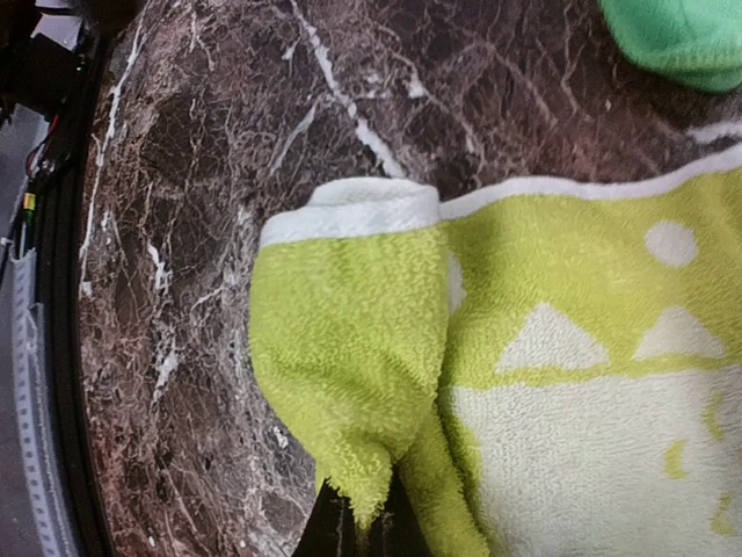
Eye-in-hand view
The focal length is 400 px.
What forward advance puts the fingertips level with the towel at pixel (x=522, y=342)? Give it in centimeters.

1.0cm

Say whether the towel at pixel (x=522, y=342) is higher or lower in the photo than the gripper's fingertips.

higher

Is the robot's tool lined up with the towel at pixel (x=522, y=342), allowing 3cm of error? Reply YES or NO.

NO

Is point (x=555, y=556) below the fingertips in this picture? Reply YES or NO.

YES

